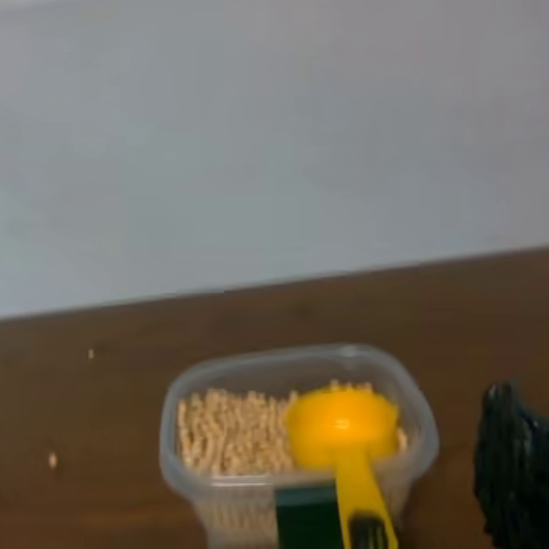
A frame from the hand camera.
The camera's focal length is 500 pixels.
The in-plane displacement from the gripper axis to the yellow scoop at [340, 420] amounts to 0.075m to the right and 0.141m down.
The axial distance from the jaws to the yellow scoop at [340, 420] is 0.170m.
